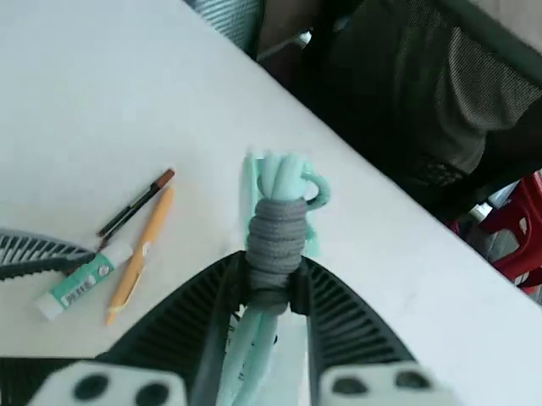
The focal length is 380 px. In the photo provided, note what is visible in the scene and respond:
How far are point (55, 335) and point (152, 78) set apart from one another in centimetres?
30.7

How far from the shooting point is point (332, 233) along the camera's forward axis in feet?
1.451

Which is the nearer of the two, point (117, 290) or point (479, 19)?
point (117, 290)

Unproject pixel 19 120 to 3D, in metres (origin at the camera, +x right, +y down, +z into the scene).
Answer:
(-0.262, -0.083, 0.385)

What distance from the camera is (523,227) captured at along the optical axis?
4.100ft

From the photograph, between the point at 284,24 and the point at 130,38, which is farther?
the point at 284,24

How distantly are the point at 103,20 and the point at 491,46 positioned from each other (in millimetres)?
473

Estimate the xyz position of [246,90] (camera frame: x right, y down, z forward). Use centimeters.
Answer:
(-4.4, -15.2, 51.2)

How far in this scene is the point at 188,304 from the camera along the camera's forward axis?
108 millimetres

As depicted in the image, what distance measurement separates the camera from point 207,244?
385 millimetres

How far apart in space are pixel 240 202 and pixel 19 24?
0.335 meters

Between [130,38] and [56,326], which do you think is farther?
[130,38]

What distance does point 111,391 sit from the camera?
0.071m

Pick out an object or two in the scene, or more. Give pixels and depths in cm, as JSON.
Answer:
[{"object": "glue stick", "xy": [80, 283], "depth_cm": 31.3}]

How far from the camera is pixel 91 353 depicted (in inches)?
12.04

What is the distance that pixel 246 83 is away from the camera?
0.519 meters

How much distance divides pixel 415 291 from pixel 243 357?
349 mm

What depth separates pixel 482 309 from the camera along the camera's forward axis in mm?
458
